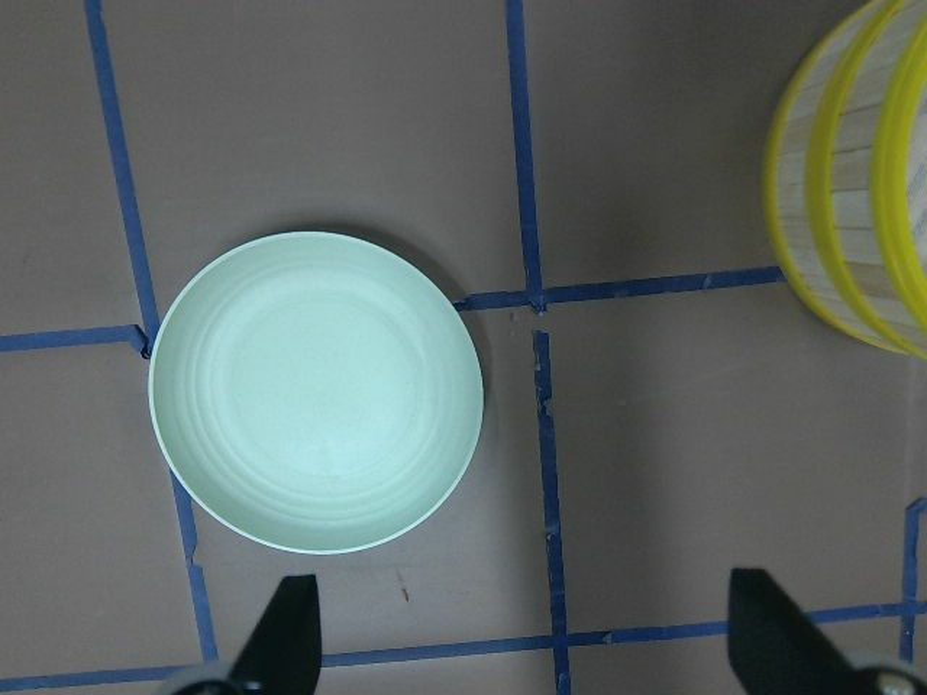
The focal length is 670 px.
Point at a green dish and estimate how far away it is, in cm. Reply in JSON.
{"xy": [316, 393], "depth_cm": 42.8}
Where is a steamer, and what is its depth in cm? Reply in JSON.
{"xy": [855, 190], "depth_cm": 31.2}
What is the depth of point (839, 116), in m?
0.327
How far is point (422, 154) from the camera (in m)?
0.405
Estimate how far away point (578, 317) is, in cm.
42.5
